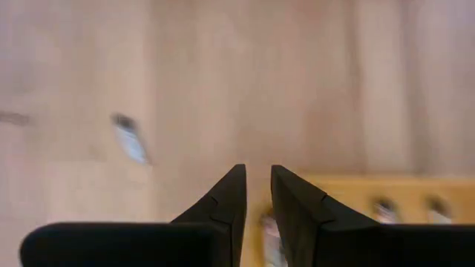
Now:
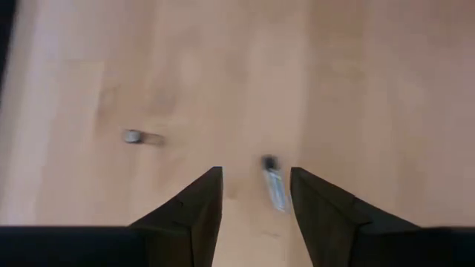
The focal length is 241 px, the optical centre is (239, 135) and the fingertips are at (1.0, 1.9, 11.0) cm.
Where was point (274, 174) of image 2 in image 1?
[128, 132]
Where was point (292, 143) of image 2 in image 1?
[141, 105]
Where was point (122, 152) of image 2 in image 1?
out of view
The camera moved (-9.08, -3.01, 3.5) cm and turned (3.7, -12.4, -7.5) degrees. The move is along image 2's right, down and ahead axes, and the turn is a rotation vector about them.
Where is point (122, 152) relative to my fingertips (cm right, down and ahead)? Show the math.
Match in image 1: out of view, so can't triangulate
Depth ~ 21.7 cm
Right of the camera = (x - centre x) * depth / focal length = (122 - 239) * 21.7 / 241 = -10.5 cm
Down from the camera = (y - centre y) * depth / focal length = (152 - 135) * 21.7 / 241 = 1.5 cm
Offset = (right, down, depth) - fingertips = (-10.5, 1.5, 21.7) - (1.0, 1.9, 11.0) = (-11.5, -0.4, 10.7) cm
Between the fingers? no
